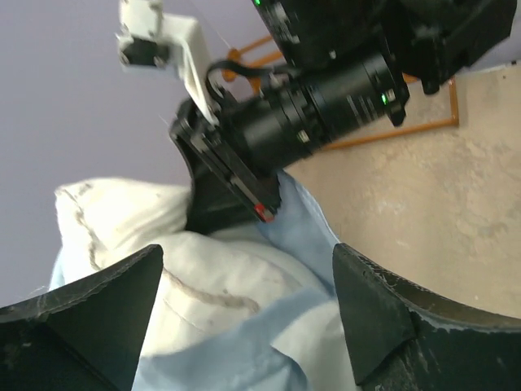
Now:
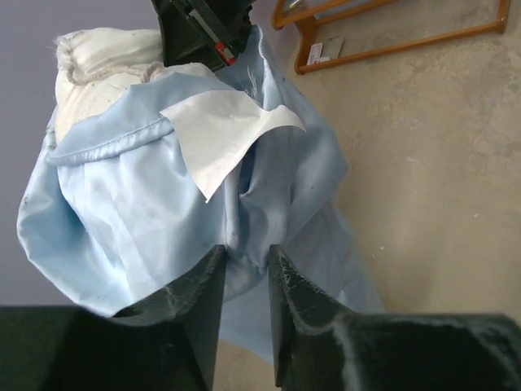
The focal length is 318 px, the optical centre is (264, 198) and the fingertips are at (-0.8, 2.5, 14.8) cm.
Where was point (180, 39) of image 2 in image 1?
[210, 195]
